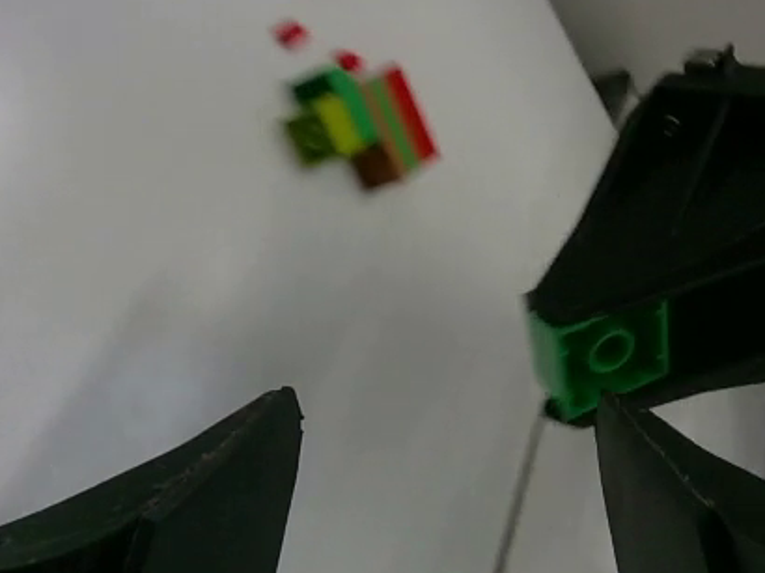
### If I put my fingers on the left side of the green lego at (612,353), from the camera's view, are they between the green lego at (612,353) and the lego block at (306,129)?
yes

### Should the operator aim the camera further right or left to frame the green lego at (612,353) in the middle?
right

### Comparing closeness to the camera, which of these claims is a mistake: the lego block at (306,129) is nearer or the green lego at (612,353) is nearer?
the lego block is nearer

